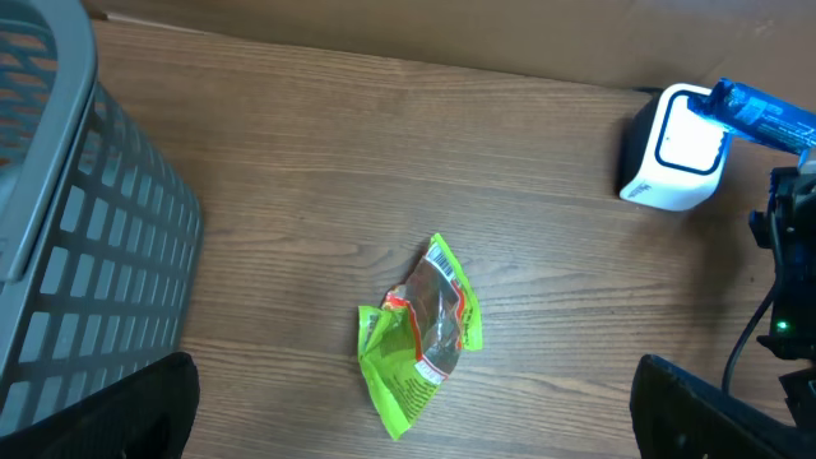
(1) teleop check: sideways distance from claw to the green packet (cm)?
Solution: 0.7 to the right
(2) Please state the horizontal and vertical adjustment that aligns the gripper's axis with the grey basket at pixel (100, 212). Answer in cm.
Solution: 20.7 to the left, 3.7 down
